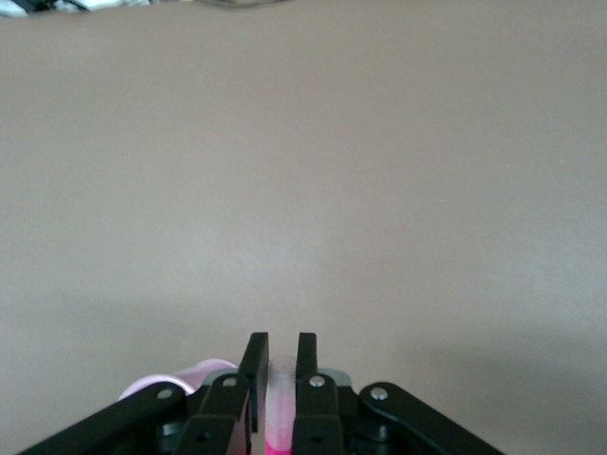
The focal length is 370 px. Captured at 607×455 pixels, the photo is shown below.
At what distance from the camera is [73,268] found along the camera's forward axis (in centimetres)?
43.5

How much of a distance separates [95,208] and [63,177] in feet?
0.221

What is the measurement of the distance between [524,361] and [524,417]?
47 mm

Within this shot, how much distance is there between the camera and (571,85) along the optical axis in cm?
34.9

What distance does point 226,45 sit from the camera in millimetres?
441

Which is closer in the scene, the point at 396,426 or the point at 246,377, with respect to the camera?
the point at 396,426

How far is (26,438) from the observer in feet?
1.349

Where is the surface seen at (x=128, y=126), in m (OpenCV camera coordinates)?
(-0.220, -0.130, 0.452)

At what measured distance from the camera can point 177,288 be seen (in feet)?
1.319

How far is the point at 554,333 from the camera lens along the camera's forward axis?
0.319 meters

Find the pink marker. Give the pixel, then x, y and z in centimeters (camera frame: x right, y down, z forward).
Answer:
(282, 384), at (-1.0, 6.2, 14.9)

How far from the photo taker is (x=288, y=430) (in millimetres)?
154

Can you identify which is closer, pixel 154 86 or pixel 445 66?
pixel 445 66

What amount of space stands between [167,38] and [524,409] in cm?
55.9

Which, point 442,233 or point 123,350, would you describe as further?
point 123,350

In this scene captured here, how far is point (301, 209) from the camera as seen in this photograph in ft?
1.270

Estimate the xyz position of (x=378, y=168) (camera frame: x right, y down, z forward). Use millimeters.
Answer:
(74, -65, 376)

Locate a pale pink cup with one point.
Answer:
(203,371)

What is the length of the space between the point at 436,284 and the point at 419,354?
6.7 centimetres
